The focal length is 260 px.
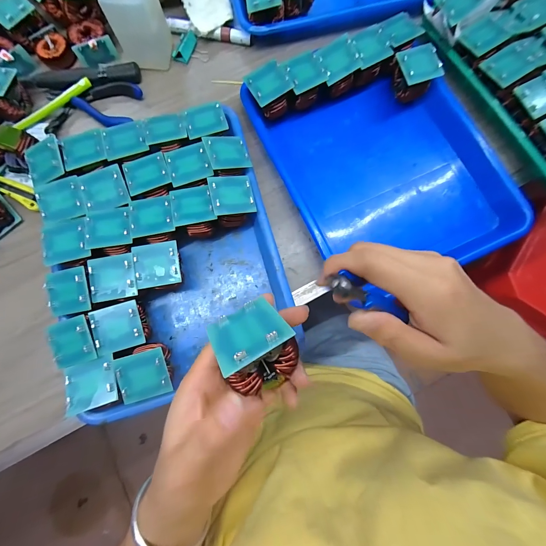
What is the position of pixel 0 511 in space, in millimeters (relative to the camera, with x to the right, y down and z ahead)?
(-1031, 904, 965)

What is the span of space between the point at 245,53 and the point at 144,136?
0.711 feet

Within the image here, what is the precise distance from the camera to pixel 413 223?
1.075ft

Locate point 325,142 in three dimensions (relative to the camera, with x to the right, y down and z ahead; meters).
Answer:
(0.071, -0.177, 0.346)

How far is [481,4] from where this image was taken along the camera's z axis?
32.7cm

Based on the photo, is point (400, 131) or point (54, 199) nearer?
point (54, 199)

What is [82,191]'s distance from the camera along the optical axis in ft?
0.919

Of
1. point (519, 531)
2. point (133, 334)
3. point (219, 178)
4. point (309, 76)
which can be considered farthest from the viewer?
point (309, 76)

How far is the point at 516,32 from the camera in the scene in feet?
1.079

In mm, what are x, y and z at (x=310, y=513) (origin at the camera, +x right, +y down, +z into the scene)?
(26, 167, 177)

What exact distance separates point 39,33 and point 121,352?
0.457 metres

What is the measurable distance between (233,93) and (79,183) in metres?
0.236

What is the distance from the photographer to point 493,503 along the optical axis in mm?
168

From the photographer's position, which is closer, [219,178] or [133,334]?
[133,334]

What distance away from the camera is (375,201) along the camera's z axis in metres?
0.328

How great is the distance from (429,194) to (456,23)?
8.74 inches

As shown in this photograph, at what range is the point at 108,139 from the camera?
0.958 ft

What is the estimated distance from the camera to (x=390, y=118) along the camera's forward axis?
0.356 metres

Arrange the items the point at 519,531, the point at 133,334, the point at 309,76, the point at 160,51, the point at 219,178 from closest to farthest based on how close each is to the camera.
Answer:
the point at 519,531
the point at 133,334
the point at 219,178
the point at 309,76
the point at 160,51

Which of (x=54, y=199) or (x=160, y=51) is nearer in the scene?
(x=54, y=199)

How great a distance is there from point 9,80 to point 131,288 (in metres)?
0.308

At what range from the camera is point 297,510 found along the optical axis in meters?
0.179

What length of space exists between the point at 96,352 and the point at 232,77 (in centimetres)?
39.8
